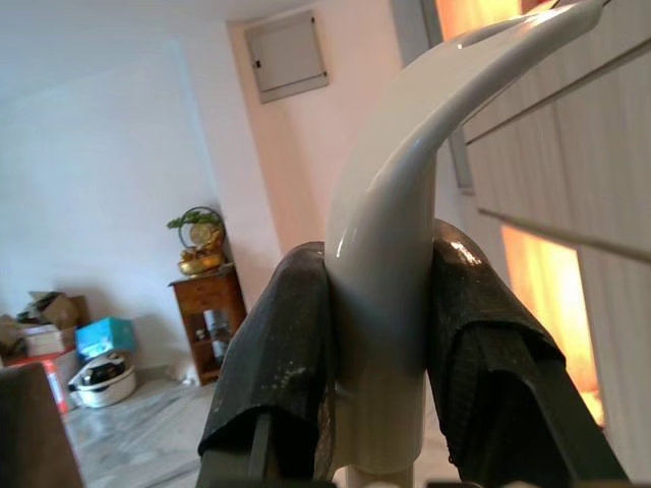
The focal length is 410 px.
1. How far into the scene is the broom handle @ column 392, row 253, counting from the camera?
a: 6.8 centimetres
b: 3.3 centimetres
a
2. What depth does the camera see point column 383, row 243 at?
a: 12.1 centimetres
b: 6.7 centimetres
b
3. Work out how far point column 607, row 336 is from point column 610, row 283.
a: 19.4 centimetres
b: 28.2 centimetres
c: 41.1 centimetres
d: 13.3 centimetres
d
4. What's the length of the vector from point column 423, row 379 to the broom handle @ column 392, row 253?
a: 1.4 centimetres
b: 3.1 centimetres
b
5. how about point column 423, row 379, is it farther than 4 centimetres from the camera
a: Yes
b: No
a
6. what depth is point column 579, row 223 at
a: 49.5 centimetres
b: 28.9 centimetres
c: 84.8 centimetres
c
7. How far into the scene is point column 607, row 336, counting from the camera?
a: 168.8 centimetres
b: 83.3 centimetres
b
